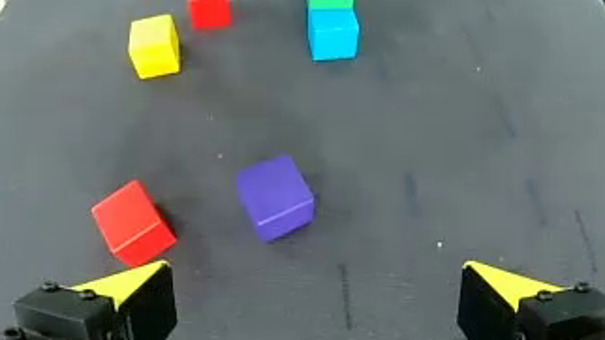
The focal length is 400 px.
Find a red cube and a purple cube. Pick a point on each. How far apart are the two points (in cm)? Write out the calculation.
Red cube: at (138, 235), depth ≈ 17.0 cm
Purple cube: at (275, 194), depth ≈ 18.8 cm
Difference across the image ≈ 6.9 cm
Depth difference = 18.8 − 17.0 = 1.8 cm
Distance = √(difference across the image² + depth difference²) = √(6.9² + 1.8²) = 7.1 cm
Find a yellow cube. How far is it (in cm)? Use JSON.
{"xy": [155, 49], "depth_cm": 24.3}
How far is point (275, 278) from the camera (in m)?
0.19
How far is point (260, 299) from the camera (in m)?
0.19
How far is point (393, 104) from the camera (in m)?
0.26
